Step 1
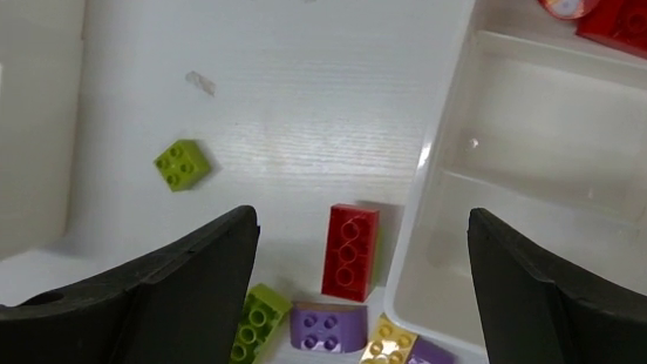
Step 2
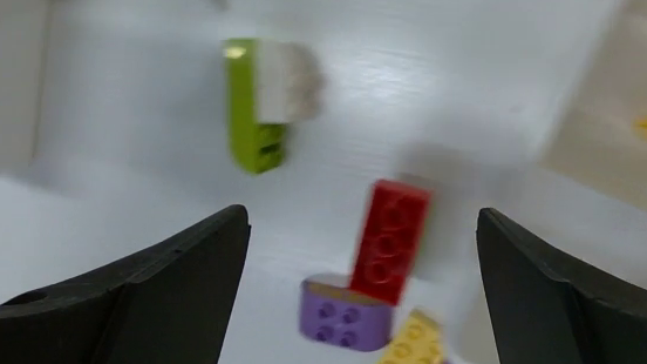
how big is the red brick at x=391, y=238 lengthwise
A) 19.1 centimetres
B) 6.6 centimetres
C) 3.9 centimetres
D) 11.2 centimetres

B

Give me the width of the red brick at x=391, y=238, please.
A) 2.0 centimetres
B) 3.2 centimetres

B

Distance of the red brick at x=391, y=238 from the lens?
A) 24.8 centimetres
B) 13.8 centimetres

A

